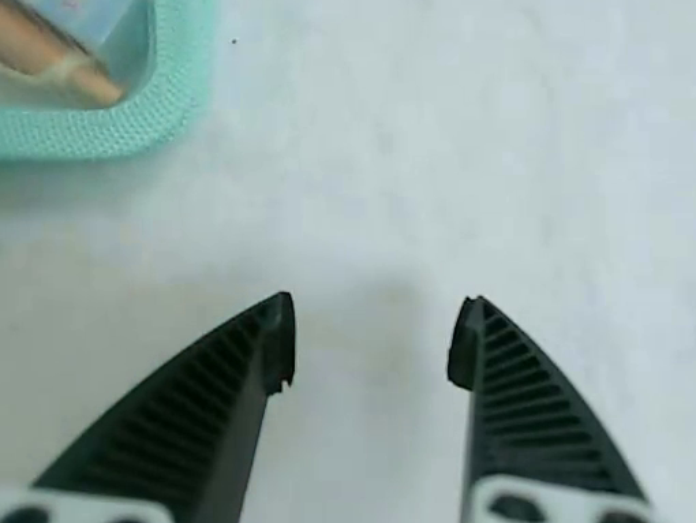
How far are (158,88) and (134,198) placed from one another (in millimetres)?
34

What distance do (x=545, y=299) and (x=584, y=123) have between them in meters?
0.055

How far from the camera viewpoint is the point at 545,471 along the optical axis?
86mm

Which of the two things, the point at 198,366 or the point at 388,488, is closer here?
the point at 198,366

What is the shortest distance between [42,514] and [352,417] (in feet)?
0.343

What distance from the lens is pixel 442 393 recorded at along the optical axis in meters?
0.176

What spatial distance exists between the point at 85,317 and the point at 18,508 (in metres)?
0.099

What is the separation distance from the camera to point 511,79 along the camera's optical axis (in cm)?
18.6

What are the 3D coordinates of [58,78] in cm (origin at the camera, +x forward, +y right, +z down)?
(16.2, -7.7, -4.9)

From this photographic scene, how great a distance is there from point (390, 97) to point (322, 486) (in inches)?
4.43

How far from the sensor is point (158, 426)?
98mm

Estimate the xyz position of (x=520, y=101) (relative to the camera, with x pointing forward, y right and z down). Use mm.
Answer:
(186, 52, -48)

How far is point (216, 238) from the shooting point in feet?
0.569

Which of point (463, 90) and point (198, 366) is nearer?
point (198, 366)

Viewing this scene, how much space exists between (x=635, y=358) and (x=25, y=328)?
0.173 metres

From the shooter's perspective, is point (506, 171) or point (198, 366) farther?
point (506, 171)

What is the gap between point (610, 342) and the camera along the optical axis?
0.183 meters

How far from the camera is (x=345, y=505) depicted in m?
0.171

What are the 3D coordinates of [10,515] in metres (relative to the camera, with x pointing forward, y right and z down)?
(0.075, -0.041, 0.031)

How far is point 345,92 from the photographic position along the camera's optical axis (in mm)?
181

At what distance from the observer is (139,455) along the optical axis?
9.2cm
